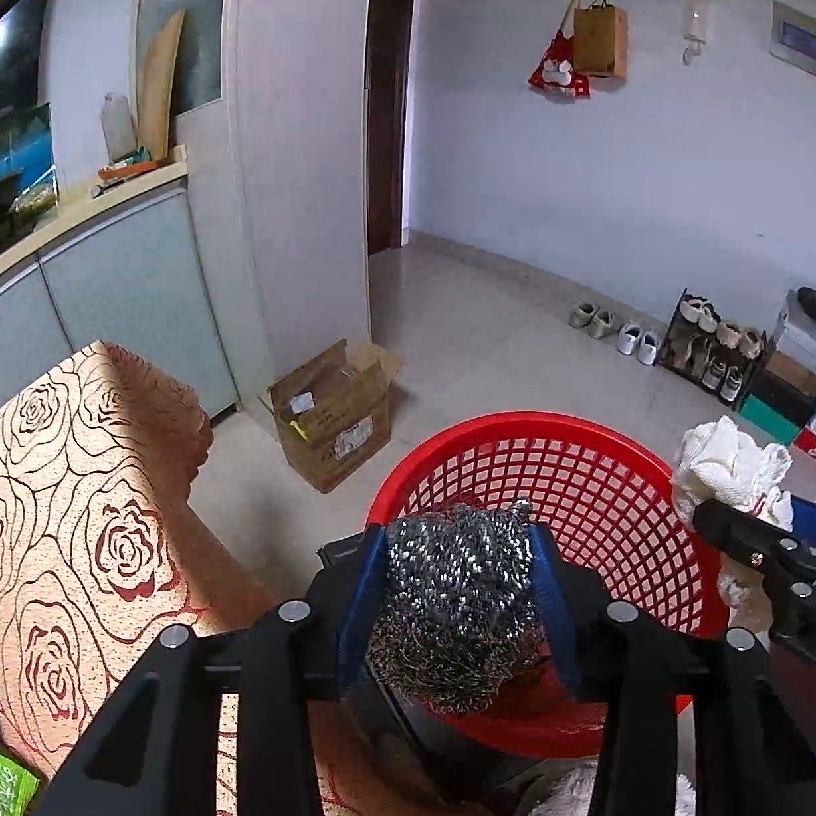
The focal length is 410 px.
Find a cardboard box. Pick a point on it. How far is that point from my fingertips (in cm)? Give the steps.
Where the fingertips would meet: at (453, 542), depth ≈ 13.1 cm
Cardboard box: at (327, 441), depth ≈ 90.8 cm
Ahead = object depth − fingertip depth = 90.8 − 13.1 = 77.7 cm
Right of the fingertips ≈ -29.0 cm
Down from the fingertips ≈ -2.0 cm
Distance = √(ahead² + right² + down²) = √(77.7² + (-29.0)² + (-2.0)²) = 83.0 cm
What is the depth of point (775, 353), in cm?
115.1
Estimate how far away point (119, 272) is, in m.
0.623
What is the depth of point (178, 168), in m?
0.598
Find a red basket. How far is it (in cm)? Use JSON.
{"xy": [600, 492], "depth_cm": 27.6}
